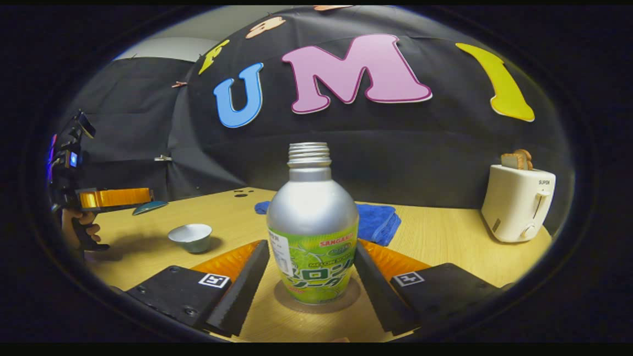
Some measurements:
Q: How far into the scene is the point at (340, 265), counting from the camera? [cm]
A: 11.2 cm
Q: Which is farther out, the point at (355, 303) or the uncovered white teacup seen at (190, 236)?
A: the uncovered white teacup seen at (190, 236)
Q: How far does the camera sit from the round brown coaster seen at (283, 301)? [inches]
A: 5.2 in
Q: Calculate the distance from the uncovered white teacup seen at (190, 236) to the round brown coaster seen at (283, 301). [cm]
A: 25.9 cm
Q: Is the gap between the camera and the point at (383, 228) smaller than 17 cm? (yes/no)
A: no
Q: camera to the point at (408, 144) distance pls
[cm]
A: 38.7 cm
